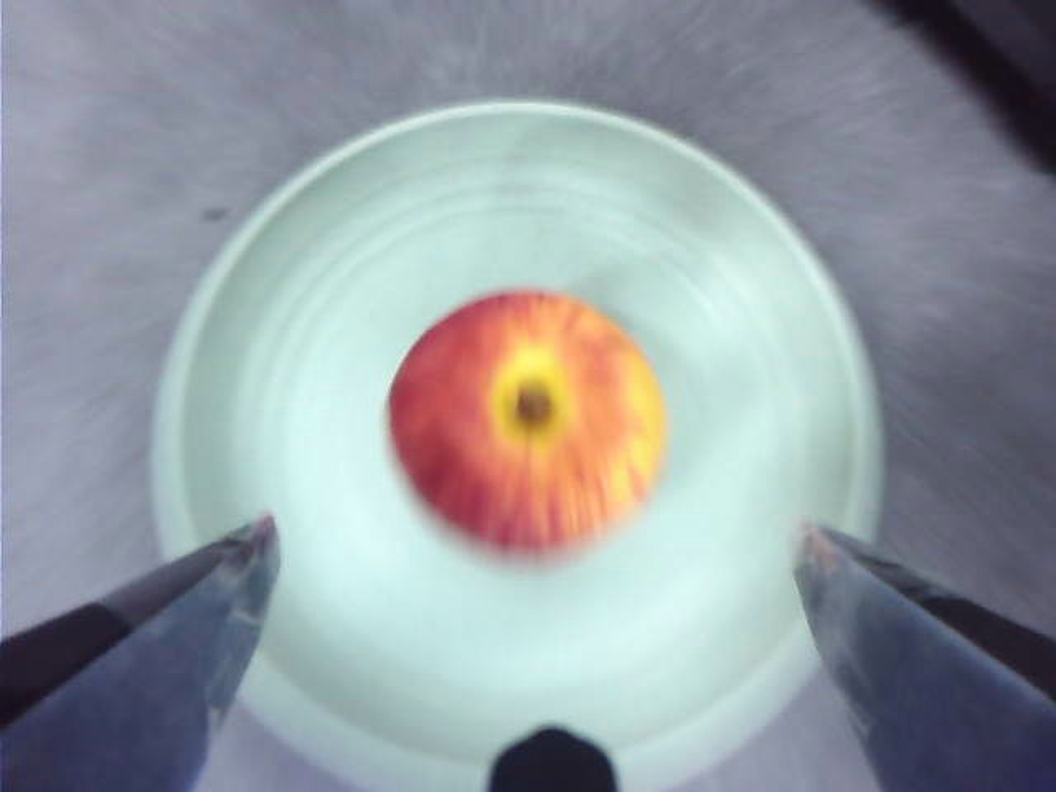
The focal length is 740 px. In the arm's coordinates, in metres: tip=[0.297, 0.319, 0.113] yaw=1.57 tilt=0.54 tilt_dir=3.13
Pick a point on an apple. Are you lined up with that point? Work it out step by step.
Apple: at (528, 419)
Where the gripper would land: (537, 533)
Offset right in the picture ≈ -0.002 m
Offset up in the picture ≈ 0.025 m
Picture right, in the arm's axes = (cos(yaw), sin(yaw)) = (cos(1.57), sin(1.57)) = (0.001, 1.000)
Picture up, in the arm's axes = (-sin(yaw), cos(yaw)) = (-1.000, 0.001)
Move = offset right · picture right + offset up · picture up = -0.002 · (0.001, 1.000) + 0.025 · (-1.000, 0.001) = (-0.025, -0.002) m
Target = tip + move = (0.297, 0.319) + (-0.025, -0.002) = (0.272, 0.317) m
Length of the move = √((-0.025)² + (-0.002)²) = 0.025 m
Lined up (within 0.02 m)? 0.025 ≥ 0.02, so no
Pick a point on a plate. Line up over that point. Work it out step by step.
Plate: at (330, 296)
Where the gripper would land: (537, 533)
Offset right in the picture ≈ -0.067 m
Offset up in the picture ≈ 0.073 m
Picture right, in the arm's axes = (cos(yaw), sin(yaw)) = (cos(1.57), sin(1.57)) = (0.001, 1.000)
Picture up, in the arm's axes = (-sin(yaw), cos(yaw)) = (-1.000, 0.001)
Move = offset right · picture right + offset up · picture up = -0.067 · (0.001, 1.000) + 0.073 · (-1.000, 0.001) = (-0.073, -0.067) m
Target = tip + move = (0.297, 0.319) + (-0.073, -0.067) = (0.224, 0.252) m
Length of the move = √((-0.073)² + (-0.067)²) = 0.099 m
Lined up before moving (within 0.02 m)? 0.099 ≥ 0.02, so no
